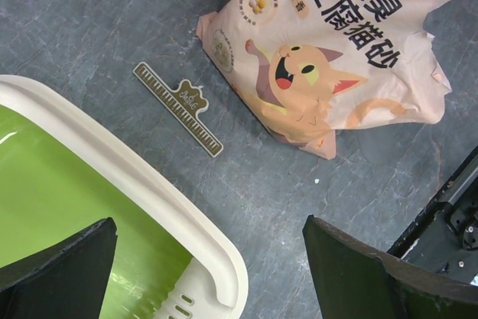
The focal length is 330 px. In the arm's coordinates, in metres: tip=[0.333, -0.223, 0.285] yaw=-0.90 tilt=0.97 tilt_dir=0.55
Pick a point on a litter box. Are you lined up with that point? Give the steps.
Litter box: pixel (9, 171)
Going straight down, the gripper lands at: (181, 218)
Offset right in the picture ≈ -0.192 m
Offset up in the picture ≈ 0.054 m
Picture right, in the arm's axes = (cos(yaw), sin(yaw)) = (cos(-0.90), sin(-0.90)) = (0.622, -0.783)
Picture up, in the arm's axes = (-sin(yaw), cos(yaw)) = (0.783, 0.622)
Move = offset right × picture right + offset up × picture up = -0.192 × (0.622, -0.783) + 0.054 × (0.783, 0.622) = (-0.077, 0.184) m
New position = tip + move = (0.333, -0.223) + (-0.077, 0.184) = (0.256, -0.039) m
Length of the move = √((-0.077)² + 0.184²) = 0.199 m
Lined up (within 0.02 m)? 0.199 ≥ 0.02, so no
